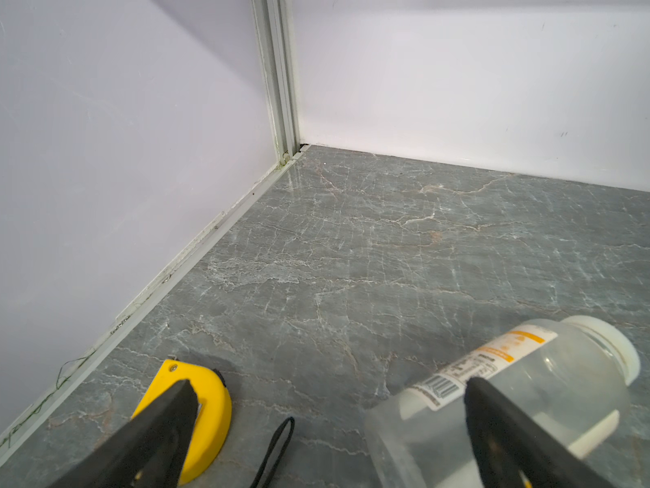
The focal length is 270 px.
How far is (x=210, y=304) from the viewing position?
9.60 inches

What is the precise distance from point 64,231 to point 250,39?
330 mm

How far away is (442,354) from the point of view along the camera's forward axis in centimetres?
20.2

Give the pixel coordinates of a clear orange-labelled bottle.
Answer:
[521, 381]

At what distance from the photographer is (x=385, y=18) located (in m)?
0.356

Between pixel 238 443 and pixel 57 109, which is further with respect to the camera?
pixel 57 109

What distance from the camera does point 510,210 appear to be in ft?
1.029

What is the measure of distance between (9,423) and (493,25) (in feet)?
1.907

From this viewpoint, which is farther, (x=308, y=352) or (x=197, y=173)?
(x=197, y=173)

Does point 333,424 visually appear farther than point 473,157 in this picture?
No

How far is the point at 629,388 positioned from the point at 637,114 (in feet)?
1.027

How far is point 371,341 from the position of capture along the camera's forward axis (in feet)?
0.694

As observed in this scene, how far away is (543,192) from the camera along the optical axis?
33.3 centimetres

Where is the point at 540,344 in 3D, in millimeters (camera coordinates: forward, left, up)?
(150, -116, -51)

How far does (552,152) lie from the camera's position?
371 millimetres

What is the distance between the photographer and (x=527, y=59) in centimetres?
32.7

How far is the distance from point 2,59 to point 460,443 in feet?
1.144

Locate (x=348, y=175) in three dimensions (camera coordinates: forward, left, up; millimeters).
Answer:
(388, -34, 91)
